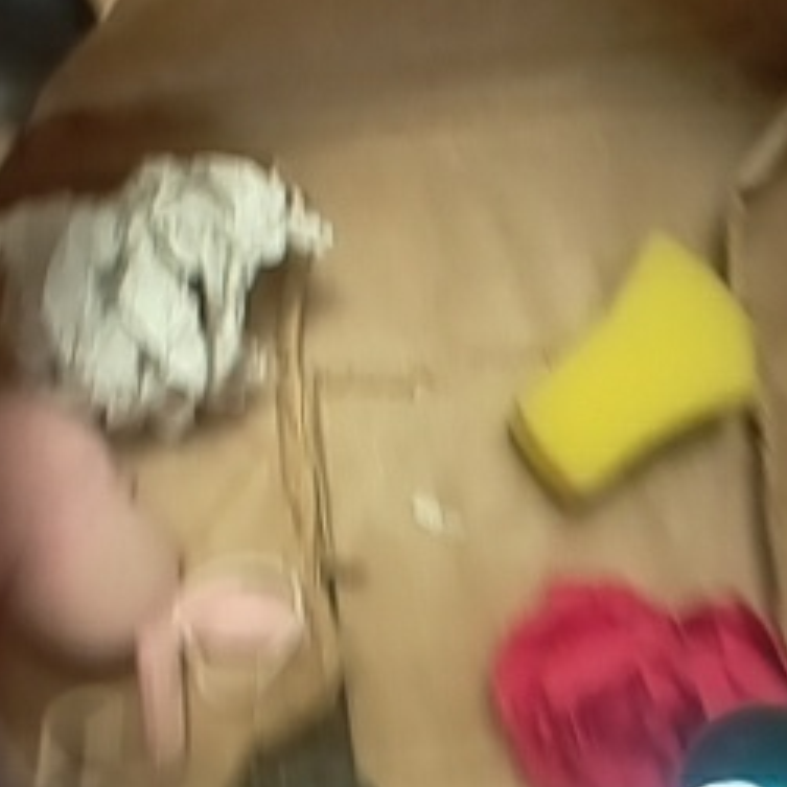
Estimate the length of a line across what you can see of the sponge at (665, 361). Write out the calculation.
Actual size ~ 5.9 cm
Endpoints: (561, 493), (725, 287)
Size in the image = sqrt((725 - 561)**2 + (493 - 287)**2) = 263 px
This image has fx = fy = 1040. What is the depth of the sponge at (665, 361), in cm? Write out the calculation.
Depth = focal length * actual size / size in the image = 1040 * 5.9 / 263 = 23.3 cm
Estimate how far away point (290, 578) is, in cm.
23.7
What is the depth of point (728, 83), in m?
0.265
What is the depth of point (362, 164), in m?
0.263
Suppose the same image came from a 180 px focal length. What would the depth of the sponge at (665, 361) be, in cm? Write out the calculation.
Depth = focal length * actual size / size in the image = 180 * 5.9 / 263 = 4.0 cm
